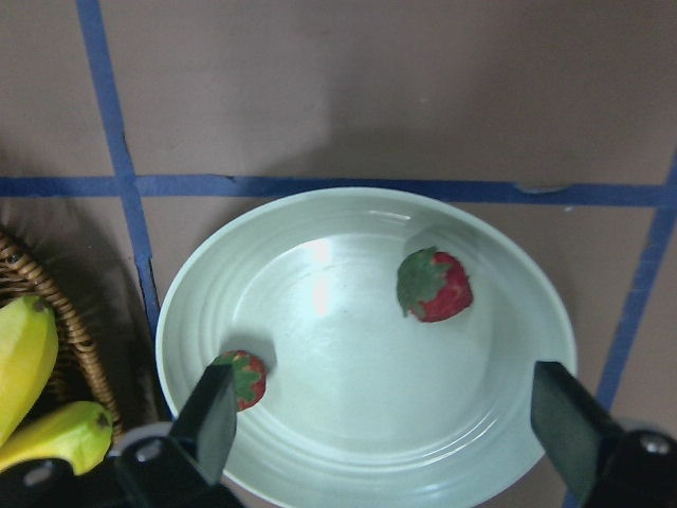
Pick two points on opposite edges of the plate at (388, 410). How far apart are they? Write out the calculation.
Actual size ≈ 18.7 cm
Edges: (157, 347), (574, 347)
Size in pixels = 574 − 157 = 417 px
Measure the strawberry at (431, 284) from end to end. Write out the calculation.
Actual size ≈ 3.0 cm
Edges: (420, 250), (443, 318)
Size in pixels = √((443 − 420)² + (318 − 250)²) = 72 px
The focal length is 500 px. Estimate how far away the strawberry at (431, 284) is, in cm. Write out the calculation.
Distance from the camera = focal length × actual size ÷ size in pixels = 500 × 3.0 ÷ 72 = 20.8 cm
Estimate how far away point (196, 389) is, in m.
0.126
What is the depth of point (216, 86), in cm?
20.2
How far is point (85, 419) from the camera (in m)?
0.221
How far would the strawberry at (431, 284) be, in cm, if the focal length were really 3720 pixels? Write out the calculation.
Distance from the camera = focal length × actual size ÷ size in pixels = 3720 × 3.0 ÷ 72 = 155.0 cm
